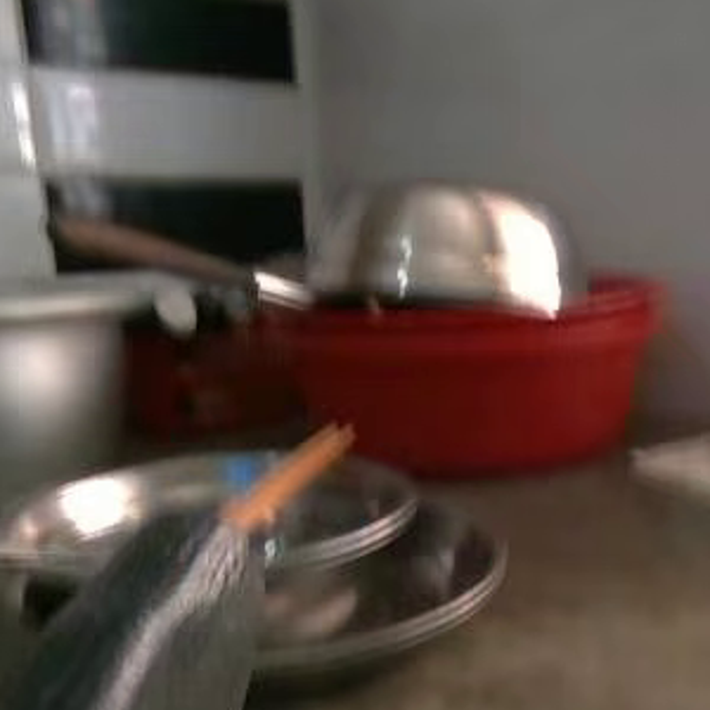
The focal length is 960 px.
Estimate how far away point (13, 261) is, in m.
0.88
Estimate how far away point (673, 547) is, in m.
0.47
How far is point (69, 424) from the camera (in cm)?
55.9
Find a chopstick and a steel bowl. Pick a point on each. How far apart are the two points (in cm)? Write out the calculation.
Chopstick: at (308, 457), depth ~ 41.6 cm
Steel bowl: at (408, 244), depth ~ 60.4 cm
Gap in the image plane ~ 13.9 cm
Depth gap = 60.4 - 41.6 = 18.8 cm
Total distance = sqrt(gap in the image plane**2 + depth gap**2) = sqrt(13.9**2 + 18.8**2) = 23.4 cm
